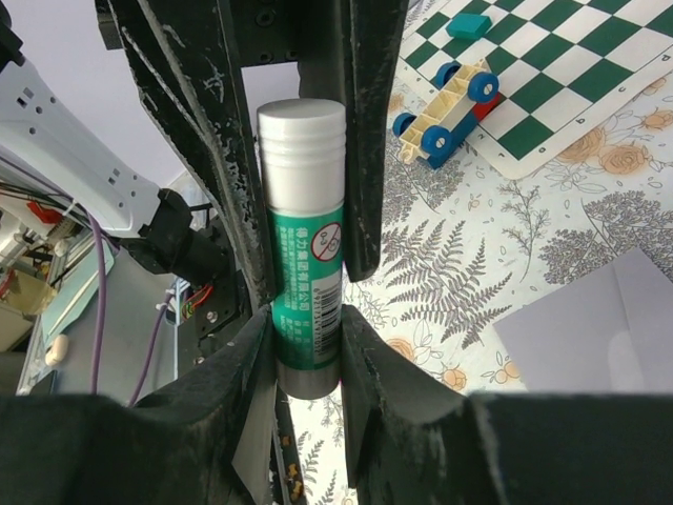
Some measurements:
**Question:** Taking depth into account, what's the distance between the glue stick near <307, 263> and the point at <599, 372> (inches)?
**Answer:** 10.5

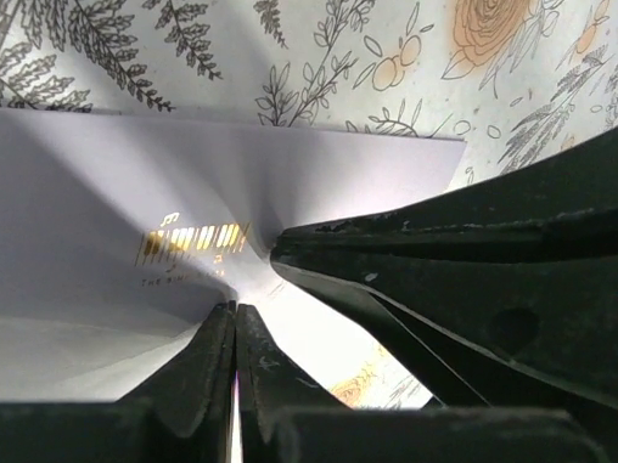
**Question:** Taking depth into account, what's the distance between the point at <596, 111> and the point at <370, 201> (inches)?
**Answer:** 6.4

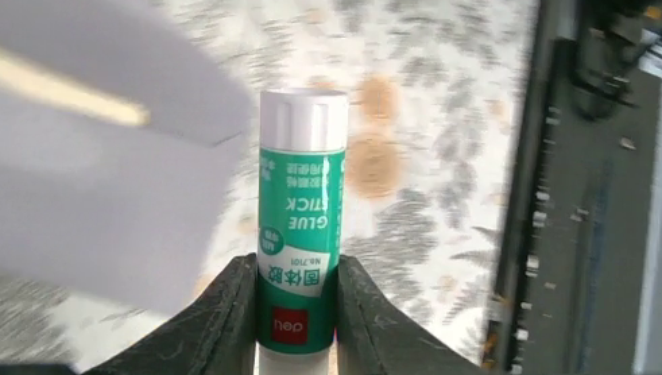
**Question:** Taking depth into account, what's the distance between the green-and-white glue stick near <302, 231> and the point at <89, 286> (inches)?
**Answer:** 7.8

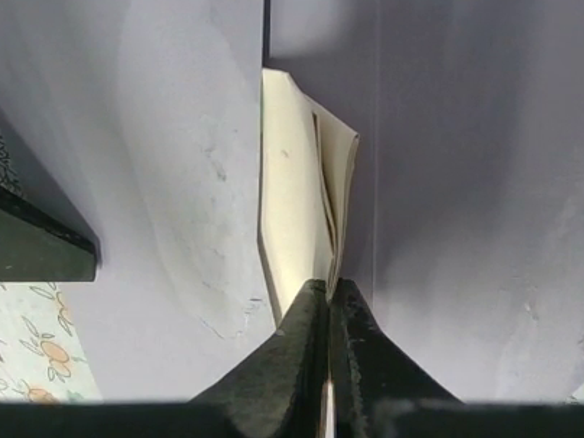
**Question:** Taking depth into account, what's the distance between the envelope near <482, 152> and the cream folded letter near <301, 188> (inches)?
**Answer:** 1.6

